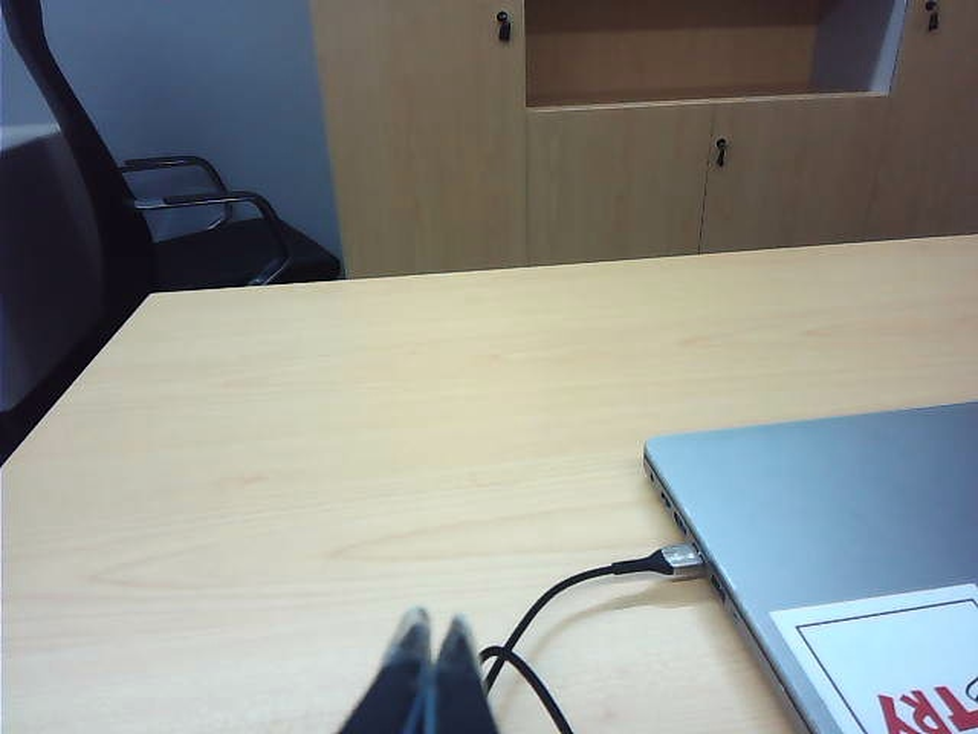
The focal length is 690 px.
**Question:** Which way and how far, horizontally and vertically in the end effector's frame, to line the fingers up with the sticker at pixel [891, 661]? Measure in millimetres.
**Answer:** Go 151 millimetres right and 139 millimetres down.

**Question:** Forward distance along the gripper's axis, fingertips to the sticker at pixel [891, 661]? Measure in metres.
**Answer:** 0.11 metres along the approach axis.

